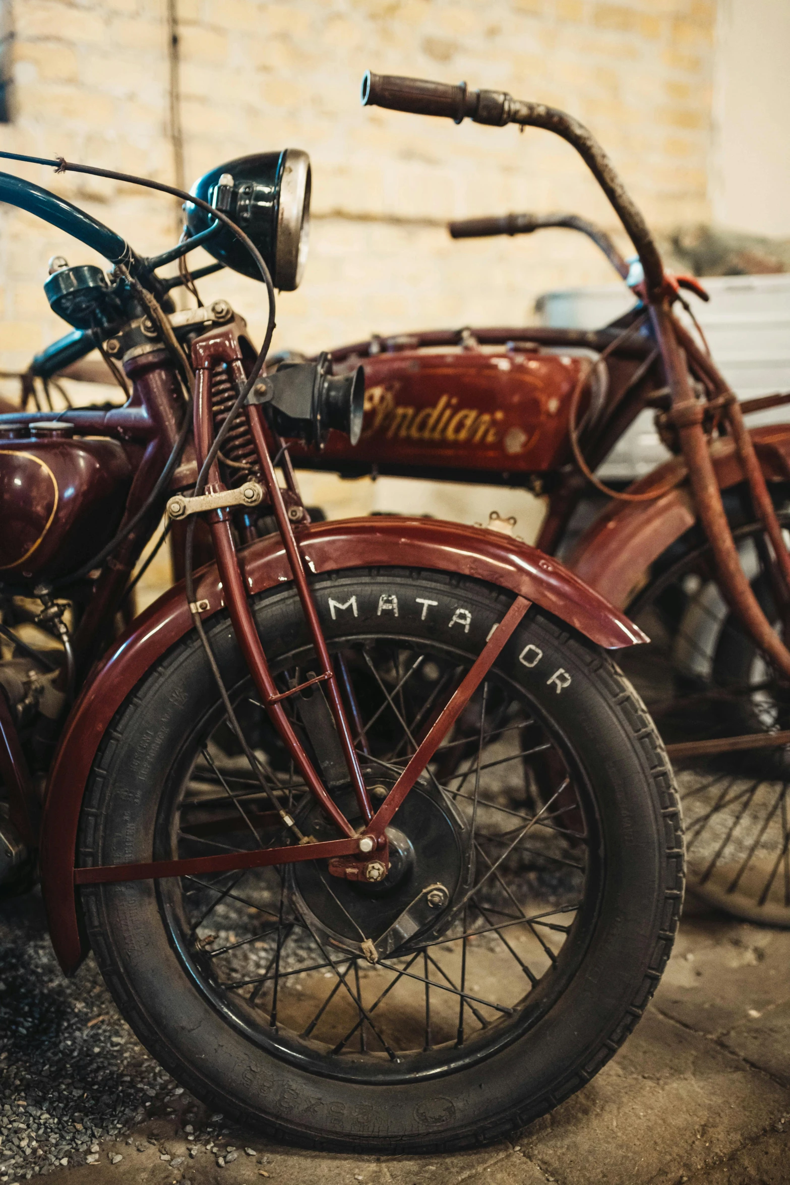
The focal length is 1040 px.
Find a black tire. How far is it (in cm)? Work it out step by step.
Position in the image: (566, 991)
Edges: (88, 925), (680, 839)
Apparent size = √((680 - 88)² + (925 - 839)²) = 598 px
Physical size ≈ 64.9 cm
Distance = focal length × physical size / apparent size = 1040 × 64.9 / 598 = 112.9 cm
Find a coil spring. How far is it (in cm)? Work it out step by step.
Position in the image: (239, 425)
Edges: (214, 367), (250, 475)
Apparent size = √((250 - 214)² + (475 - 367)²) = 114 px
Physical size ≈ 12.9 cm
Distance = focal length × physical size / apparent size = 1040 × 12.9 / 114 = 117.7 cm
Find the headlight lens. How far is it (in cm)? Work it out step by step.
Position in the image: (261, 214)
Edges: (255, 153), (275, 287)
Apparent size = √((275 - 255)² + (287 - 153)²) = 135 px
Physical size ≈ 15.1 cm
Distance = focal length × physical size / apparent size = 1040 × 15.1 / 135 = 116.3 cm
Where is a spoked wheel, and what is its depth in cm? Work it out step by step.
Position in the image: (450, 906)
Edges: (95, 949), (673, 797)
Apparent size = √((673 - 95)² + (949 - 797)²) = 598 px
Physical size ≈ 66.0 cm
Distance = focal length × physical size / apparent size = 1040 × 66.0 / 598 = 114.8 cm
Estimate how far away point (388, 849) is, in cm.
113.2
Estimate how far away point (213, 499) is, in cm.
112.5
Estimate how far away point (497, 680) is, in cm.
115.2
